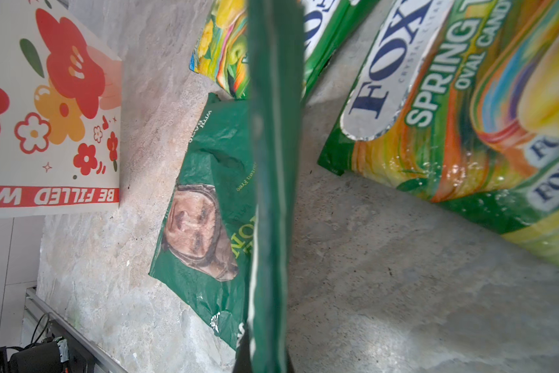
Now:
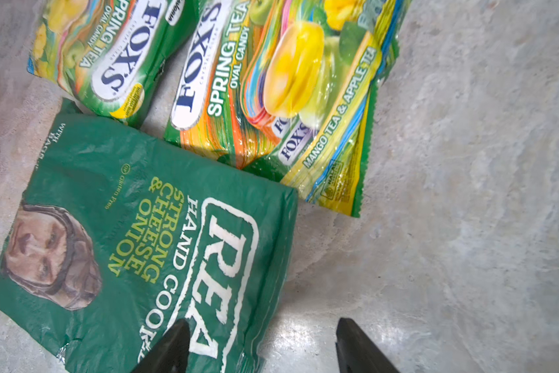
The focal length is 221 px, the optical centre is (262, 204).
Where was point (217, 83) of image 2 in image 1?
[430, 82]
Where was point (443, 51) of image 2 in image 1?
out of view
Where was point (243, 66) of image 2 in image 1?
[489, 56]
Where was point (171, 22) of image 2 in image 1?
[354, 1]
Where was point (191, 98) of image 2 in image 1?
[380, 100]
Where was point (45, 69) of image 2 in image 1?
[207, 66]
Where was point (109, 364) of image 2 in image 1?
hidden
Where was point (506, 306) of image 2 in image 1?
out of view
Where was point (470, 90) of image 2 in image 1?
out of view
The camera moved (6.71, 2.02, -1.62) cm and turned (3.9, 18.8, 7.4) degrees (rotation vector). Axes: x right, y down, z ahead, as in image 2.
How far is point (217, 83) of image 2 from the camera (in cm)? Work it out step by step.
In image 1: (430, 82)
Lens distortion: small, but non-square pixels can throw off triangulation
Estimated depth ≈ 15.1 cm
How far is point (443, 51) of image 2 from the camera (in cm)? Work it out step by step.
In image 1: out of view, so can't triangulate
Estimated depth ≈ 14.5 cm
